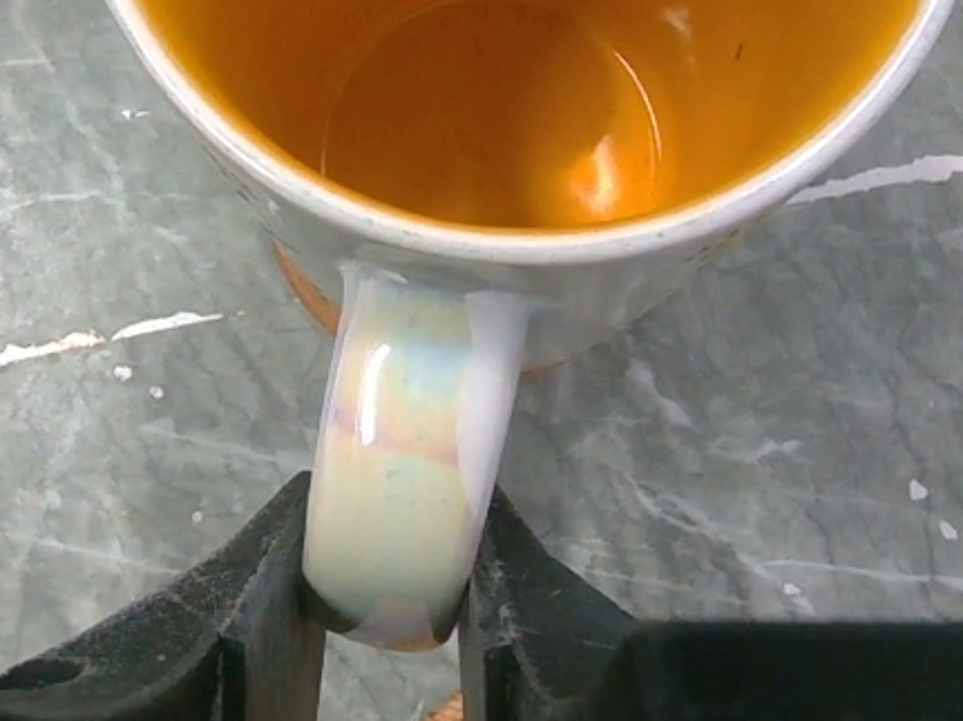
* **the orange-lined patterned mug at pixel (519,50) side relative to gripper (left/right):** right
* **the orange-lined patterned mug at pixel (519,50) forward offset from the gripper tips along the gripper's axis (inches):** 3
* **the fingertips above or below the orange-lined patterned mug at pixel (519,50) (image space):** below
